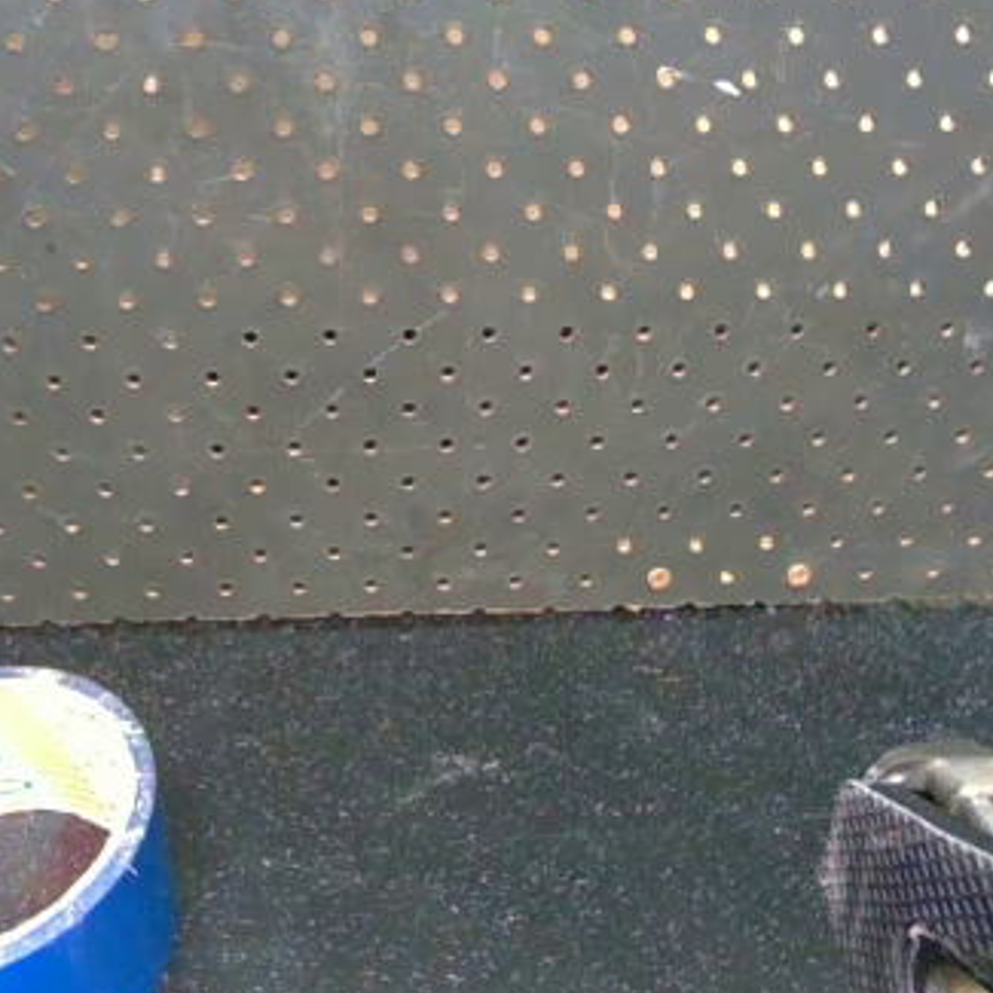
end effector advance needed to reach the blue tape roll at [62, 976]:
6.2cm.
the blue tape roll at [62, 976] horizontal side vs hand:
Left.
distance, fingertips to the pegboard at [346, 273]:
23.9cm.
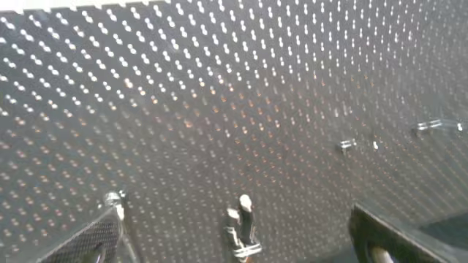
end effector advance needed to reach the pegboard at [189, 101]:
22.5cm.
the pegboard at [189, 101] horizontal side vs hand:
Left.
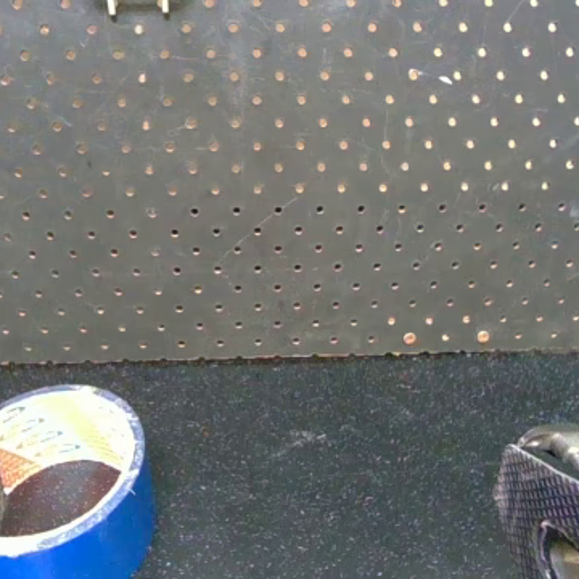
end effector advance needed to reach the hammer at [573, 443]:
14.0cm.
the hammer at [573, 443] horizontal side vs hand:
Right.
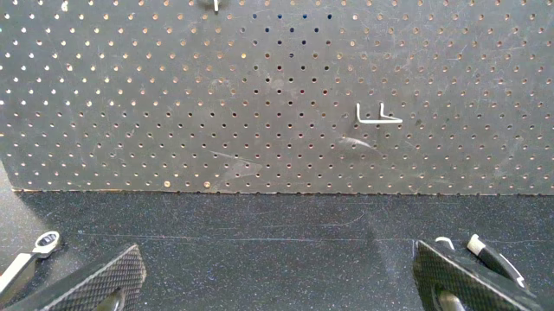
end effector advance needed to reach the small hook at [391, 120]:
23.9cm.
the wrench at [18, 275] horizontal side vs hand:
Left.
